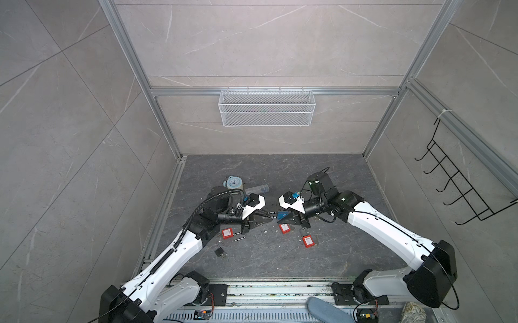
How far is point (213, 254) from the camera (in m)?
0.86
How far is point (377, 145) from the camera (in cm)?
118.4
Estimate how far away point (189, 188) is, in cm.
109.3
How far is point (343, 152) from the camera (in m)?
1.27
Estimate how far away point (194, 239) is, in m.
0.51
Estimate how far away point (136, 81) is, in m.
0.87
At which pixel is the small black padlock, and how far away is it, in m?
(220, 252), 0.852 m
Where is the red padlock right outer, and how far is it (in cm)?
(308, 241), 87.1 cm
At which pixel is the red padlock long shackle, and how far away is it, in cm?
(227, 233), 89.2 cm
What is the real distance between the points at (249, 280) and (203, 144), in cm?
79.4
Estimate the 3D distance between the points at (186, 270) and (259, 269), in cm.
30.3
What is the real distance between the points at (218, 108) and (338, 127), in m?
0.67
